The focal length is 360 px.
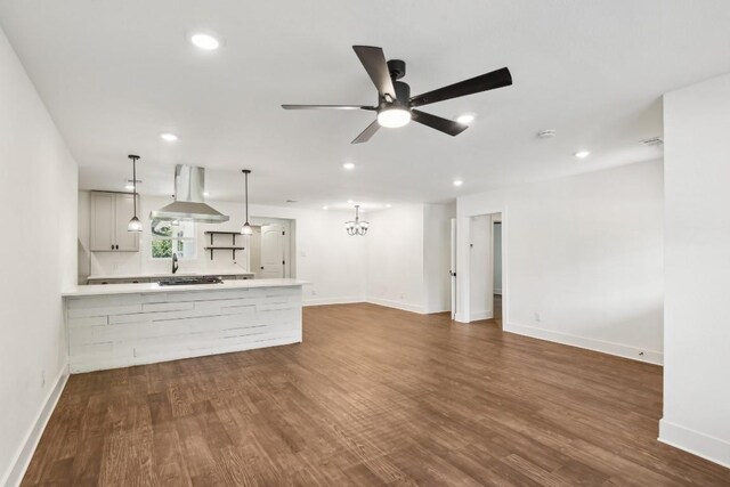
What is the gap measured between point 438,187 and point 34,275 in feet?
17.0

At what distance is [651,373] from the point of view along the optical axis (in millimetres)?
4000

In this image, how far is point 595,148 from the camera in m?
3.90

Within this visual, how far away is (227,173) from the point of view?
17.2 feet

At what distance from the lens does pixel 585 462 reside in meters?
2.33

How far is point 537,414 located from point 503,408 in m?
0.27

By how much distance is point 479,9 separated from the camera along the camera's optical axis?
1700mm

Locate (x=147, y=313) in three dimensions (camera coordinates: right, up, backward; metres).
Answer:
(-2.67, -0.85, -4.44)

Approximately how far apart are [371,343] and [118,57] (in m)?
4.41

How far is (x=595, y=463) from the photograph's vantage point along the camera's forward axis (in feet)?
7.59

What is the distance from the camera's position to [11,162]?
2092mm

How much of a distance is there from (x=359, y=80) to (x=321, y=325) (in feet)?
16.8

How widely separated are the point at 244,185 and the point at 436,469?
5.20 m

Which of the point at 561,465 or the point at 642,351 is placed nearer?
the point at 561,465

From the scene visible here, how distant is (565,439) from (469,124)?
2582 mm

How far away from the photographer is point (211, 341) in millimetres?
4820

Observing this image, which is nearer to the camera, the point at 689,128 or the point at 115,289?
the point at 689,128

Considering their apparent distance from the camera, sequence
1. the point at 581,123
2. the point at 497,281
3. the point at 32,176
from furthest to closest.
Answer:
the point at 497,281 > the point at 581,123 > the point at 32,176

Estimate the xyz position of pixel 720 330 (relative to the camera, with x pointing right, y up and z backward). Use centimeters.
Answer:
(231, -56, -235)

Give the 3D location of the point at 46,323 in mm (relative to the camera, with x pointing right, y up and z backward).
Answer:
(-2660, -666, -3020)

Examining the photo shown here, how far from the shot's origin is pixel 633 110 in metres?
2.87

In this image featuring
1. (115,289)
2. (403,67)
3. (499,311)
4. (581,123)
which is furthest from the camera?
(499,311)

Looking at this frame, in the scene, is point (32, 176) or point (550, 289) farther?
point (550, 289)
